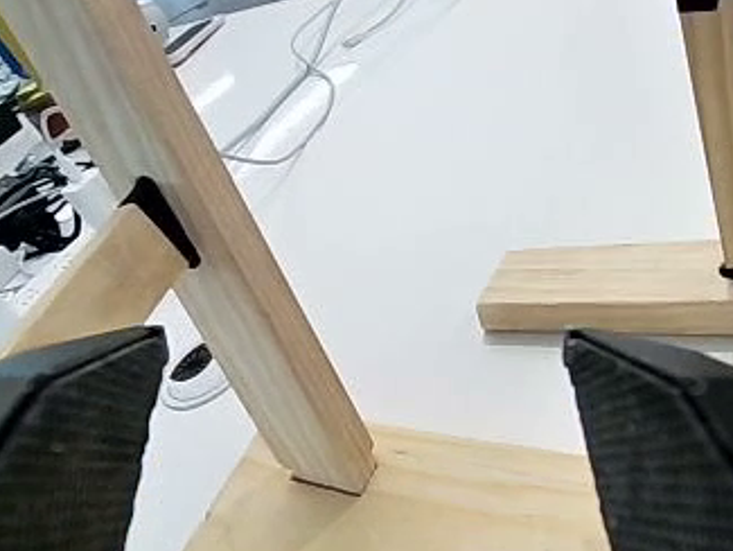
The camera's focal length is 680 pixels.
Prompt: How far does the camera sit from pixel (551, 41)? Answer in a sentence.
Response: I'd say 20.1 in.

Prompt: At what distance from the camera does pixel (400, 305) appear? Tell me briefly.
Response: Roughly 14.0 in.

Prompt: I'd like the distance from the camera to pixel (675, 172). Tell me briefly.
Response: 13.5 in, roughly.

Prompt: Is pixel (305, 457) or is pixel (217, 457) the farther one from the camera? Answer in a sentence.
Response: Pixel (217, 457), it's more distant.

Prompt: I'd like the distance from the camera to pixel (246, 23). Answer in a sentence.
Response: Pixel (246, 23) sits about 39.5 in away.

